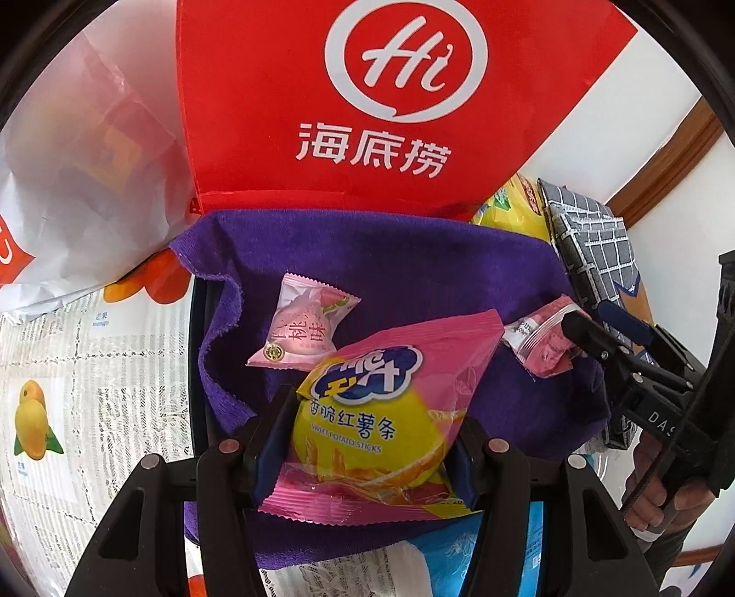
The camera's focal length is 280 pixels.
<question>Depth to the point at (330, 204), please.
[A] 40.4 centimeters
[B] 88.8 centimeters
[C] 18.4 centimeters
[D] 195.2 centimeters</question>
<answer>C</answer>
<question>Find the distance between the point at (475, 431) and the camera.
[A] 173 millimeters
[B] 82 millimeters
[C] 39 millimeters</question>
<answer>B</answer>
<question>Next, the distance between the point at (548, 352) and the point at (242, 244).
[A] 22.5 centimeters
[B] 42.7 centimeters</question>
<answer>A</answer>
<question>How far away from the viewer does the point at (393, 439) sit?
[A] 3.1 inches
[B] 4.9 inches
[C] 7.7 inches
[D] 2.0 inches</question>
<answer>A</answer>
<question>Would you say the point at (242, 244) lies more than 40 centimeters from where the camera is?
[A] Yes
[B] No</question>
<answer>B</answer>
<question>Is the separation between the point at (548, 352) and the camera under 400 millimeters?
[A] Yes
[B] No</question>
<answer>A</answer>
